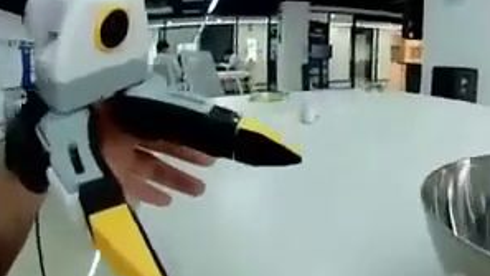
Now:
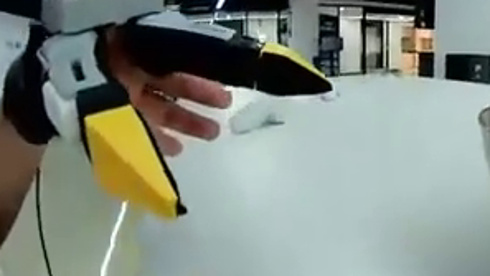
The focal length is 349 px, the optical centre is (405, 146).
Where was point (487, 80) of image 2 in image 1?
[472, 95]
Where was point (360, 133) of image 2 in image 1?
[337, 162]
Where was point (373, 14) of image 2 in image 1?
[363, 21]
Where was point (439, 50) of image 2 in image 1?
[426, 62]
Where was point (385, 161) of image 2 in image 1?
[356, 196]
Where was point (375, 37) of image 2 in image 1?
[364, 44]
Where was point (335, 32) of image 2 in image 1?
[325, 39]
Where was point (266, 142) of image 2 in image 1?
[252, 175]
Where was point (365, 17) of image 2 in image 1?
[355, 24]
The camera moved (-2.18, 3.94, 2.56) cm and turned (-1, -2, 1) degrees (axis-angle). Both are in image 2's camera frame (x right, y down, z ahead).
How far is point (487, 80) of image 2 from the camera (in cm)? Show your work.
Match in image 1: (472, 95)
Lens distortion: small
Corrected for the turn = (472, 95) rotated by (1, 2, -1) degrees = (484, 87)
Parallax in y = 87 − 80 = 7 px, too small to triangulate
Depth by eye ≈ 287.8 cm
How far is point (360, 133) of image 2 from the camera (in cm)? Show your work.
Match in image 1: (337, 162)
Lens distortion: small
Corrected for the turn = (337, 162) rotated by (1, 2, -1) degrees = (350, 157)
Parallax in y = 157 − 133 = 24 px
Pixels from centre = 157 − 146 = 11 px
Depth = (focal length × move down − pixels from centre × move ahead) / parallax = (349 × 3.94 − 11 × 2.56) / 24 = (1375.06 − 28.16) / 24 = 1346.9 / 24 = 56.1 cm
